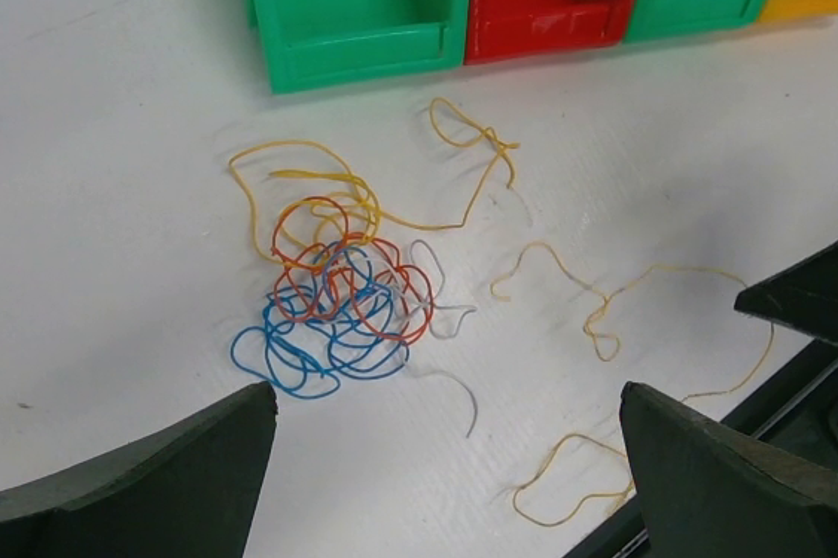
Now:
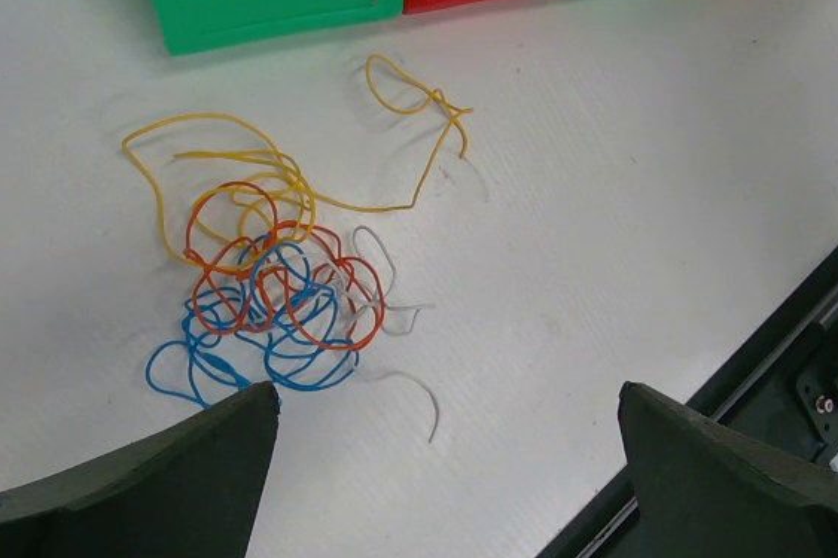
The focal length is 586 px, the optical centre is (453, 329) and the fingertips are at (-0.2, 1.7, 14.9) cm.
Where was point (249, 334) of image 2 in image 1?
[318, 323]
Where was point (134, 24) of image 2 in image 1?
[248, 69]
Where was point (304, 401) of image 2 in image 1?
[358, 388]
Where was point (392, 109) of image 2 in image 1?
[450, 142]
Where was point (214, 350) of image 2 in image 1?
[287, 337]
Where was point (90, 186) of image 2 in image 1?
[200, 196]
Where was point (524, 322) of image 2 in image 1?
[559, 336]
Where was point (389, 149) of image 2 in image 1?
[446, 178]
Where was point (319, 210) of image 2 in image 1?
[382, 225]
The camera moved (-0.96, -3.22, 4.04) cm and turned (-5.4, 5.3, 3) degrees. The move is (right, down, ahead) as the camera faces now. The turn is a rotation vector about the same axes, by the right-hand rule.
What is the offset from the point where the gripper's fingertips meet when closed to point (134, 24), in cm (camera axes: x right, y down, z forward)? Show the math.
Match in image 1: (248, 69)
Lens distortion: small, but the parallax is too slight for a reliable depth
Estimated depth ≈ 28.4 cm
Right of the camera ≈ -15.7 cm
Down from the camera ≈ -15.0 cm
From the fingertips = (right, down, depth) − fingertips = (-15.7, -15.0, 28.4) − (-0.2, 1.7, 14.9) = (-15.5, -16.7, 13.5) cm
If I closed now, would that point be between the fingertips? no
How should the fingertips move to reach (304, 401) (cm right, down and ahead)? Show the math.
Match in image 1: (358, 388)
Lens distortion: small
Corrected for the turn = (358, 388) rotated by (5.4, -5.3, -3) degrees = (304, 340)
Parallax in y = 340 − 401 = -61 px
Pixels from centre = 340 − 329 = 11 px
Depth = (focal length × move down − pixels from centre × move ahead) / parallax = (586 × (-3.22) − 11 × 4.04) / (-61) = (-1886.92 − 44.44) / (-61) = -1931.36 / (-61) = 31.7 cm
Right of the camera = (x − centre x) × depth / focal length = (304 − 453) × 31.7 / 586 = -8.1 cm
Down from the camera = (y − centre y) × depth / focal length = (401 − 329) × 31.7 / 586 = 3.9 cm
From the fingertips = (right, down, depth) − fingertips = (-8.1, 3.9, 31.7) − (-0.2, 1.7, 14.9) = (-7.9, 2.2, 16.8) cm
If I closed now, would that point be between the fingertips? no
